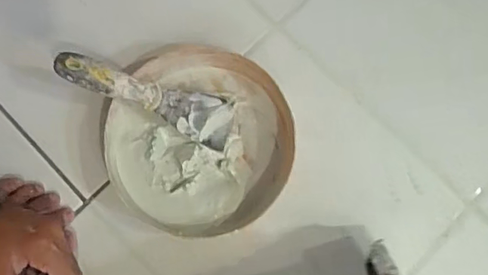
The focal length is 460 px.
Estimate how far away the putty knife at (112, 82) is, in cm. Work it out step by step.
Edge pixels: (56, 54), (228, 135)
True size across the line of sight ≈ 20.0 cm
Size in the image = √((228 − 56)² + (135 − 54)²) = 190 px
Depth = focal length × true size / size in the image = 460 × 20.0 / 190 = 48.4 cm
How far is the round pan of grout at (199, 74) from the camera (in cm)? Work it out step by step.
Edge pixels: (100, 136), (294, 136)
True size across the line of sight ≈ 21.4 cm
Size in the image = 294 − 100 = 194 px
Depth = focal length × true size / size in the image = 460 × 21.4 / 194 = 50.7 cm
